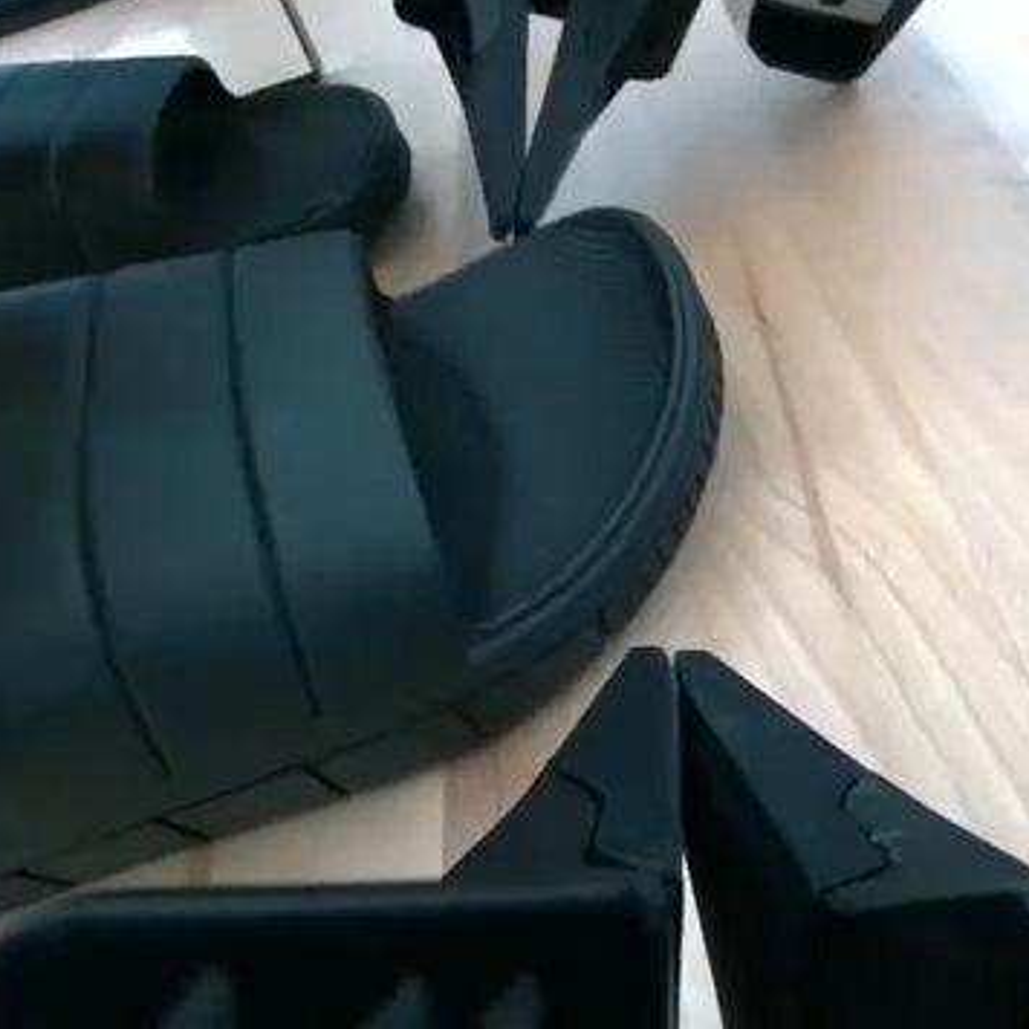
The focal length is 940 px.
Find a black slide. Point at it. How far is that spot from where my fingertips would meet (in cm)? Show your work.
Where the fingertips would meet: at (672, 682), depth ≈ 11.0 cm
Black slide: at (304, 504), depth ≈ 14.0 cm
Ahead = object depth - fingertip depth = 14.0 - 11.0 = 3.0 cm
Right of the fingertips ≈ -5.2 cm
Down from the fingertips ≈ -2.1 cm
Total distance = √(ahead² + right² + down²) = √(3.0² + (-5.2)² + (-2.1)²) = 6.4 cm
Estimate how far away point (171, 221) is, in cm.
24.8
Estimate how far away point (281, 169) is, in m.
0.276
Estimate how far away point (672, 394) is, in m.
0.161
